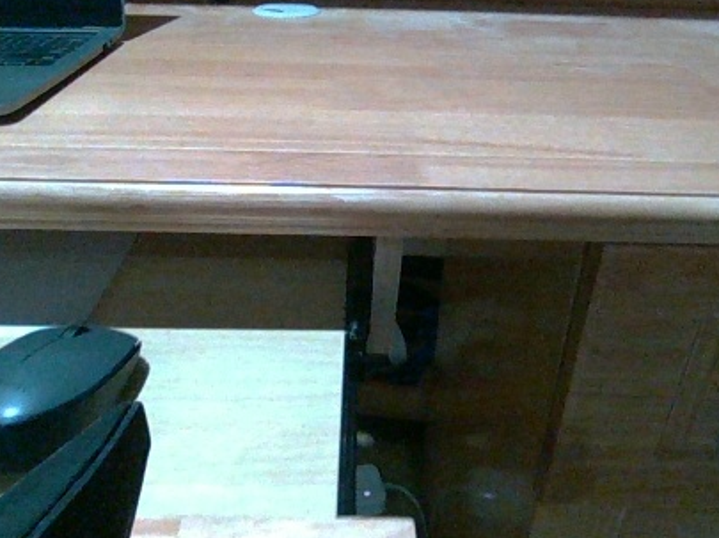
How much farther the surface at [27, 18] is than the surface at [208, 228] from the camera: 239 millimeters.
From the camera, the surface at [661, 18] is more distant than the surface at [82, 300] by 325 millimeters.
Of the surface at [245, 348] and the surface at [515, 109], nearest the camera position is the surface at [245, 348].
Judging by eye, the surface at [205, 80] is 475 millimeters from the camera.
The surface at [515, 109] and the surface at [205, 80] are 206 millimeters apart.
